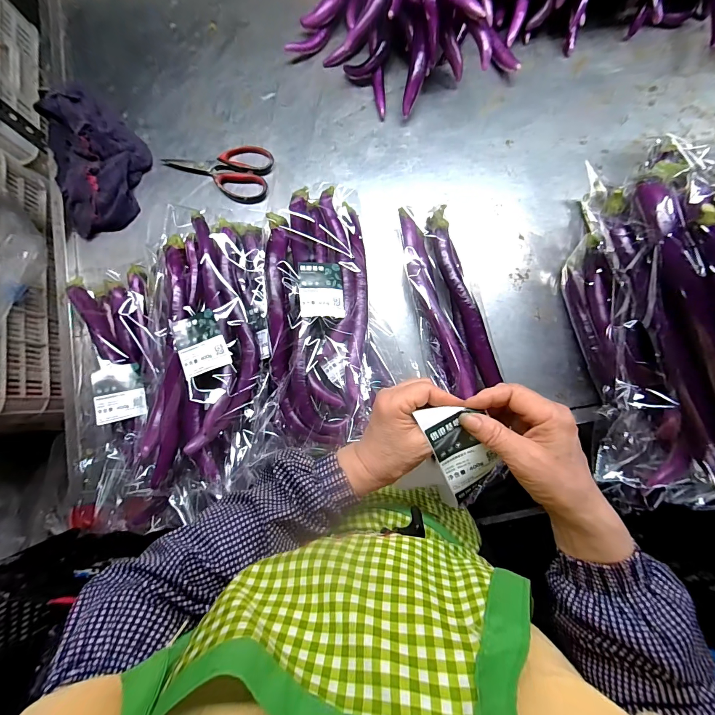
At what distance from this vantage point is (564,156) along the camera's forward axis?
0.549 m

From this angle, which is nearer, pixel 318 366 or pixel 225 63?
pixel 318 366

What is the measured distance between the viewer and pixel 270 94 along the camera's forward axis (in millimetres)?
591

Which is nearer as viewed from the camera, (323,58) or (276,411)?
(276,411)

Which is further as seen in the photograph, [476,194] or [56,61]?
[56,61]

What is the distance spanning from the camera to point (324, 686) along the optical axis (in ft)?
0.565

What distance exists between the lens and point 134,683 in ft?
0.607

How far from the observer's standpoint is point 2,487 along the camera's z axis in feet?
3.149

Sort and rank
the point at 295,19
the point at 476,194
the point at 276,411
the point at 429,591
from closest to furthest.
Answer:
1. the point at 429,591
2. the point at 276,411
3. the point at 476,194
4. the point at 295,19

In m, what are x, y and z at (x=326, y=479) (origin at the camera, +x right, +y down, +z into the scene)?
(-0.029, 0.114, 0.314)

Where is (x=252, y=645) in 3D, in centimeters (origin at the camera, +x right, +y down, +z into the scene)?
(-5.2, 14.3, 16.8)

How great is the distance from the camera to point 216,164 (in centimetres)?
57.1

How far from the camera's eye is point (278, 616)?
0.663ft

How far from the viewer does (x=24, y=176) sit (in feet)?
2.682

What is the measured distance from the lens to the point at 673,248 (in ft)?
1.117

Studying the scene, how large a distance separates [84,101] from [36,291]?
43.2 centimetres

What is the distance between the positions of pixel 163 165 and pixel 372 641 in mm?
726

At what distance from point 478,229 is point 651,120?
1.139ft

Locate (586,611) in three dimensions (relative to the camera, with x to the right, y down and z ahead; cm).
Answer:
(19.2, 21.2, 27.8)

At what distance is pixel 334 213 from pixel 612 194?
1.169ft

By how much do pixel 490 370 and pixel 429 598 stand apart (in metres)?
0.335

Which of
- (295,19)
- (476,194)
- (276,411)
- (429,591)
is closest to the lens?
(429,591)

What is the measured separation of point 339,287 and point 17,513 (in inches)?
49.21
